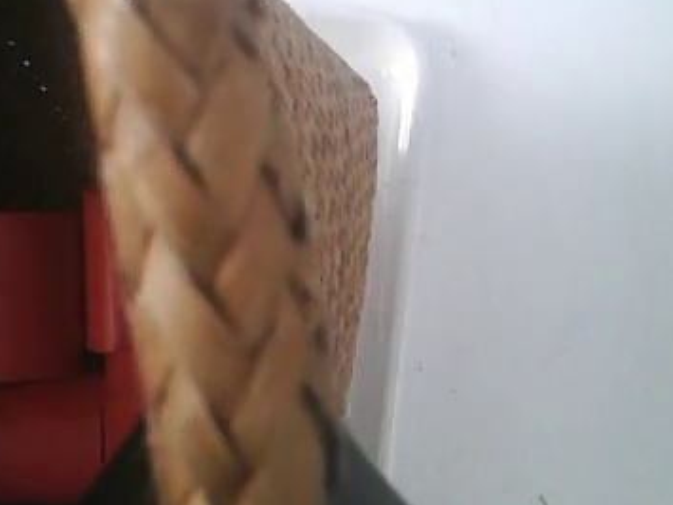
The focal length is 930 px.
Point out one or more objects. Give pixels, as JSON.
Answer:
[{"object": "red blocks", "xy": [10, 365]}]

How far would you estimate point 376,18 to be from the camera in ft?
1.27

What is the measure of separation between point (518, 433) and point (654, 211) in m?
0.10

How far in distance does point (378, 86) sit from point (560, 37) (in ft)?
0.26

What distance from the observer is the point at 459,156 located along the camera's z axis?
1.252 ft

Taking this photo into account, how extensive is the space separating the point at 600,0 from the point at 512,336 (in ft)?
0.48

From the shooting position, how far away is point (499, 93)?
1.273 ft

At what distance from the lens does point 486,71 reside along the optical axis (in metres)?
0.39

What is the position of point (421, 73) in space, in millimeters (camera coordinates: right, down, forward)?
(35, -73, 386)

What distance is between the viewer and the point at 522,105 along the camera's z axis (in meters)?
0.39

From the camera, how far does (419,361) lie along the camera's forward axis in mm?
365

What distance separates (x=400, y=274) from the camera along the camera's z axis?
370 millimetres

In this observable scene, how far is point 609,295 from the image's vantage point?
0.38 meters

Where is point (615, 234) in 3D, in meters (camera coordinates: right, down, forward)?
(0.107, -0.007, 0.381)

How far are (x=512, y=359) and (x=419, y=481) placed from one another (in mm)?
58
